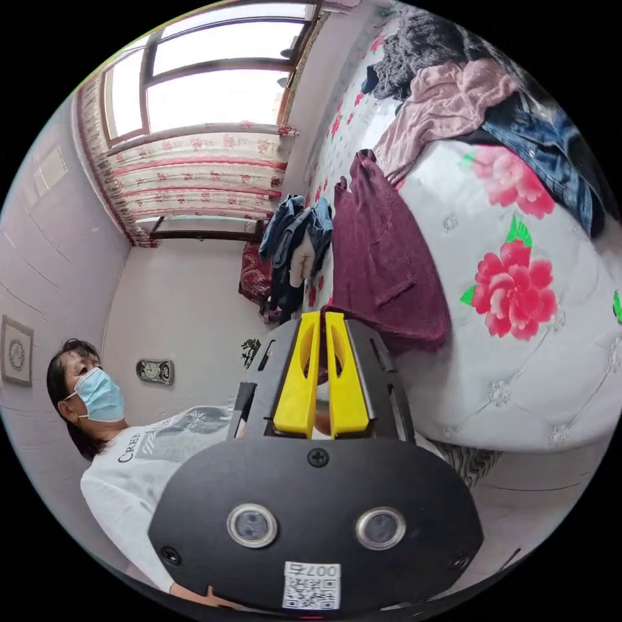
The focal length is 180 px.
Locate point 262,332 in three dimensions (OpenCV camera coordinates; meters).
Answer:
(-0.609, 0.193, 2.274)

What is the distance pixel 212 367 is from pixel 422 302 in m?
2.375

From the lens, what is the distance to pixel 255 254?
6.540 feet

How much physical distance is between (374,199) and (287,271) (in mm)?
777

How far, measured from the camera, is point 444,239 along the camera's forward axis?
25.0 centimetres

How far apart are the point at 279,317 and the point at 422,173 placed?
1855 millimetres

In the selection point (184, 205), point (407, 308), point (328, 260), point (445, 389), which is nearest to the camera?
point (445, 389)

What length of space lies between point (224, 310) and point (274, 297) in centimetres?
129.0

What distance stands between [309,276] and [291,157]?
4.494ft

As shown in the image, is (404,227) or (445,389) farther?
(404,227)

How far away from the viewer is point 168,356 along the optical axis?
1904 mm

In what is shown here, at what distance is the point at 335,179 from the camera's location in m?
0.809

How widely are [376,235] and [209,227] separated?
2384 mm

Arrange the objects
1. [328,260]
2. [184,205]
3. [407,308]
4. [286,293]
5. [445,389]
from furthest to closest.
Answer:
1. [184,205]
2. [286,293]
3. [328,260]
4. [407,308]
5. [445,389]

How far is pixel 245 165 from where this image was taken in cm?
138.5

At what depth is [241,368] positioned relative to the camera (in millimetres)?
2156

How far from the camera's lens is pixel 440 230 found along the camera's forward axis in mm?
256

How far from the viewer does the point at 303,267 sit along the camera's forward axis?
97.2cm

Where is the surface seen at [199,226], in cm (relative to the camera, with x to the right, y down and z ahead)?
(-146.5, -119.0, 196.3)

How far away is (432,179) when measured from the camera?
0.831 ft

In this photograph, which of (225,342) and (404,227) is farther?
(225,342)

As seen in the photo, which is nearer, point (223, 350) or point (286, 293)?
point (286, 293)

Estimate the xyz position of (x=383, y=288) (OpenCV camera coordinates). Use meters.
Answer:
(0.166, -0.064, 0.389)
